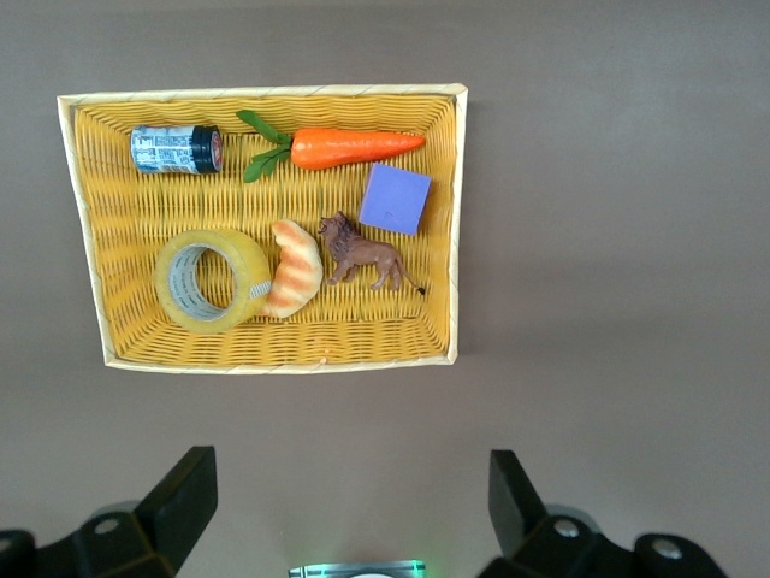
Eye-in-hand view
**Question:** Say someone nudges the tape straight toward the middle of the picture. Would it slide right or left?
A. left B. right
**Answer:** B

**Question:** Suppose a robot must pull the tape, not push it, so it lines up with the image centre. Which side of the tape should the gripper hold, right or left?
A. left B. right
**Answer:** B

